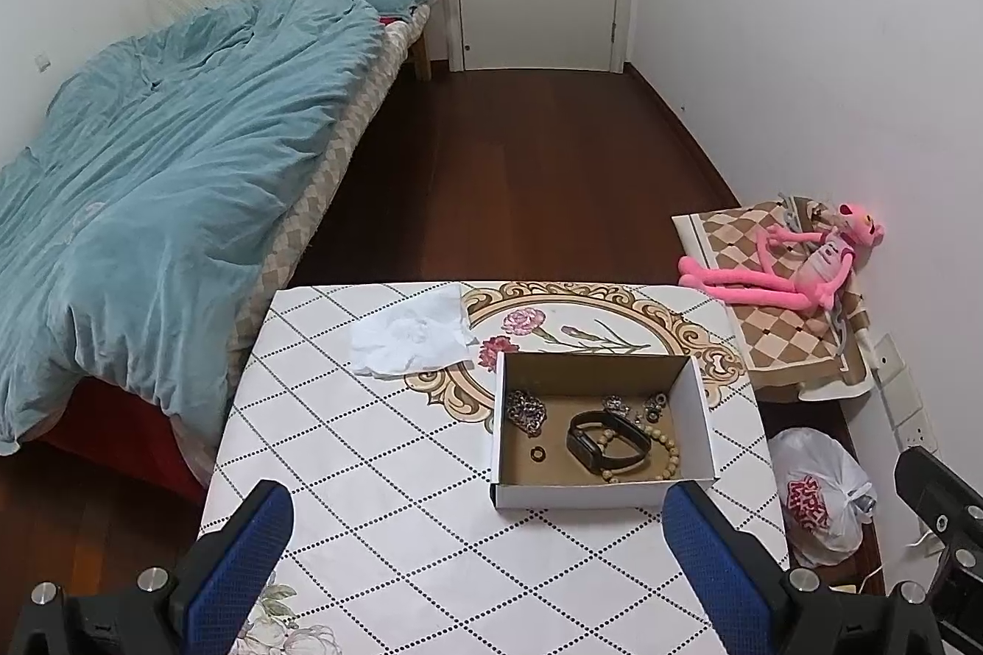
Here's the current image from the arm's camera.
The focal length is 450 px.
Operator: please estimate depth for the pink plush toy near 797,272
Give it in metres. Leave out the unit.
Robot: 0.794
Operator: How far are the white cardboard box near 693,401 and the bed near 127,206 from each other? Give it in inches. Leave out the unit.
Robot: 26.0
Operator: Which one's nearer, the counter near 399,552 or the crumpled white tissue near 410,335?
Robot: counter
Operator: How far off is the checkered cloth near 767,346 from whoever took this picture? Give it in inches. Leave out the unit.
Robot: 28.9
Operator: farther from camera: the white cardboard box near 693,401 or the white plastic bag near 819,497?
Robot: white plastic bag
